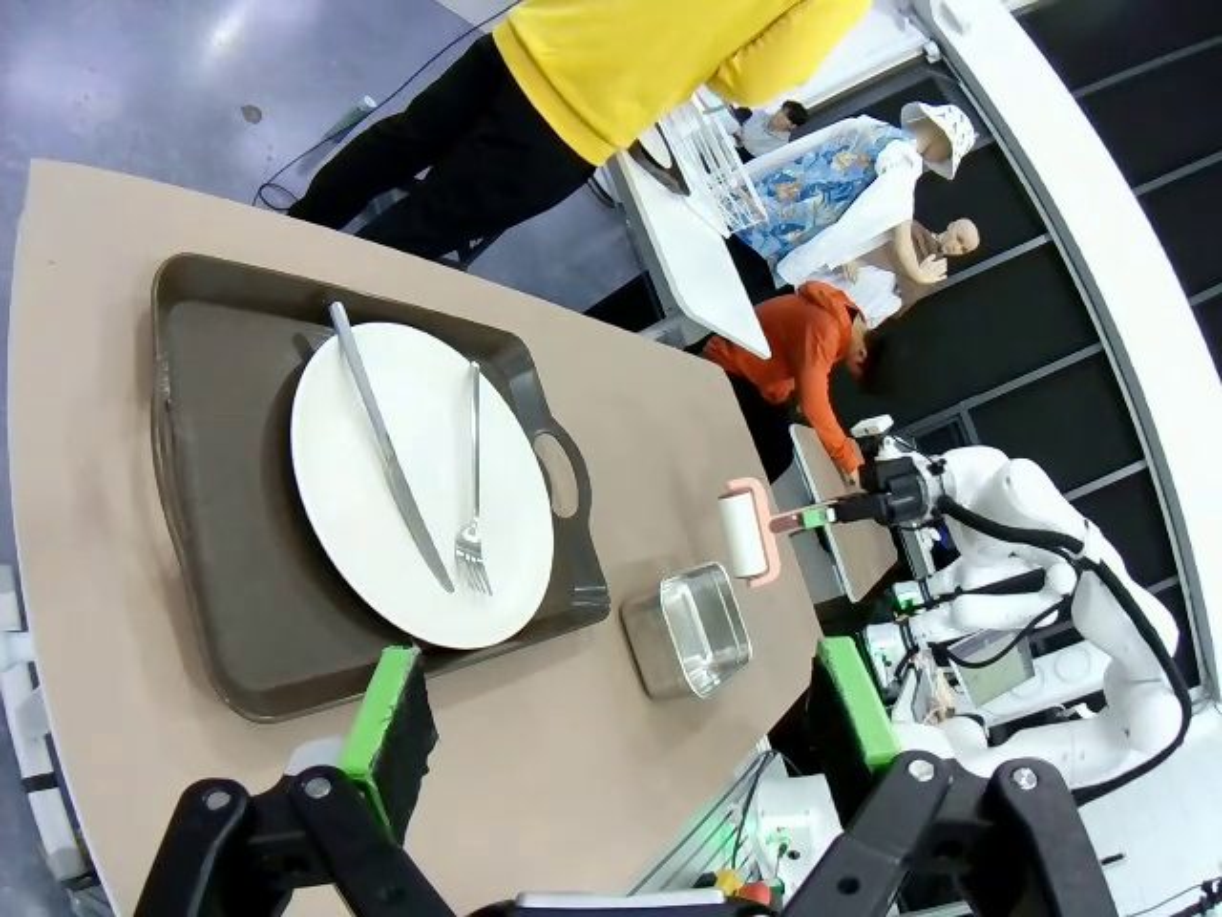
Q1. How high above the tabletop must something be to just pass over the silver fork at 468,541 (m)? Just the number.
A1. 0.017

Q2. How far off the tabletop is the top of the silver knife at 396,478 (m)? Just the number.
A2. 0.033

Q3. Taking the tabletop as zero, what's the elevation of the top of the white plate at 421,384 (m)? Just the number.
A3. 0.025

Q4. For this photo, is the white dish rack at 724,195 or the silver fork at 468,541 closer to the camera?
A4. silver fork

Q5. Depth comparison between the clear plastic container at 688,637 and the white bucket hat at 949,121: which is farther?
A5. white bucket hat

